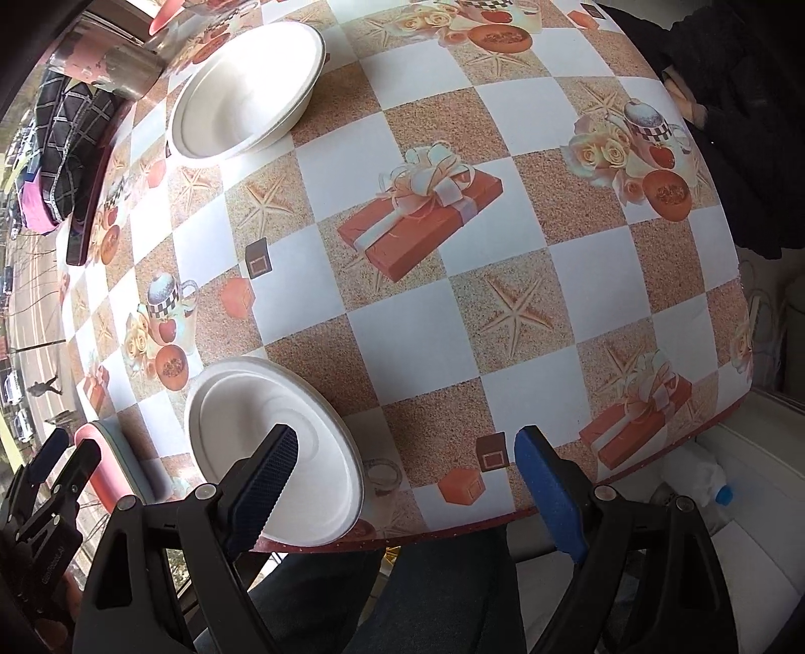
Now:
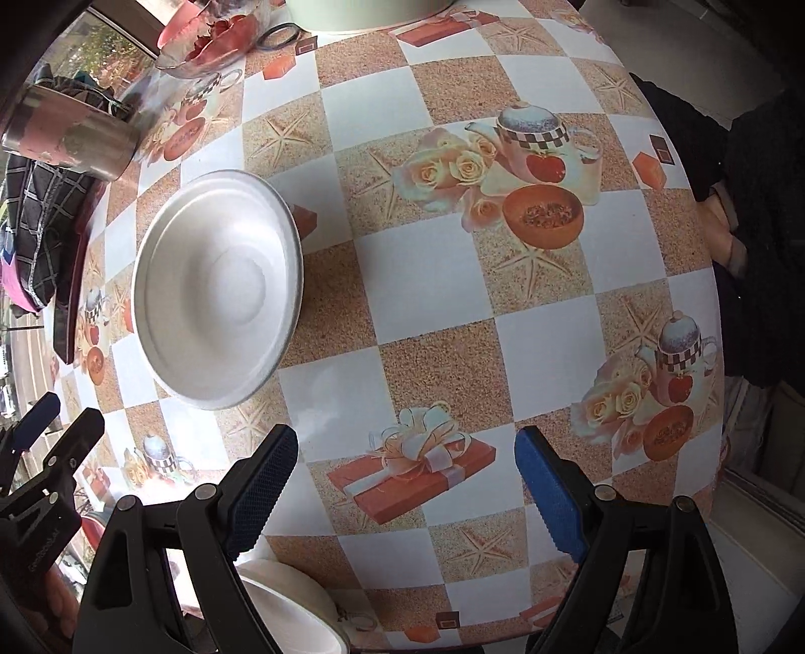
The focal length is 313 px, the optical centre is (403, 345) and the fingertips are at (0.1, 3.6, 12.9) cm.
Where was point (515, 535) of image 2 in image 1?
[549, 289]
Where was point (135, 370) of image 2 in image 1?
[153, 220]
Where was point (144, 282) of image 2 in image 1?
[182, 115]
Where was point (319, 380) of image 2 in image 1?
[333, 149]
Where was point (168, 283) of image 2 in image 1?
[203, 112]
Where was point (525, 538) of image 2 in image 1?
[561, 295]
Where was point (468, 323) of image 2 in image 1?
[453, 90]
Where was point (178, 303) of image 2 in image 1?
[210, 124]
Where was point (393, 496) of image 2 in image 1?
[408, 241]
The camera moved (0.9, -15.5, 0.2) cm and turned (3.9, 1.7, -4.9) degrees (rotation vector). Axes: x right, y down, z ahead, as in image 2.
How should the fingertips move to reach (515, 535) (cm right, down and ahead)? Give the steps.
Match in image 1: (549, 289)
Lens distortion: too large to triangulate
Estimated depth ≈ 18.8 cm
Right of the camera ≈ 8.2 cm
Down from the camera ≈ 14.0 cm
Offset = (right, down, depth) − fingertips = (8.2, 14.0, 18.8) − (0.1, 3.6, 12.9) = (8.1, 10.4, 5.9) cm
Between the fingers? no
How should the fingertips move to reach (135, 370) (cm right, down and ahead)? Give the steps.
Match in image 1: (153, 220)
Lens distortion: too large to triangulate
Estimated depth ≈ 21.4 cm
Right of the camera ≈ -25.5 cm
Down from the camera ≈ 2.4 cm
Offset = (right, down, depth) − fingertips = (-25.5, 2.4, 21.4) − (0.1, 3.6, 12.9) = (-25.6, -1.2, 8.5) cm
Between the fingers? no
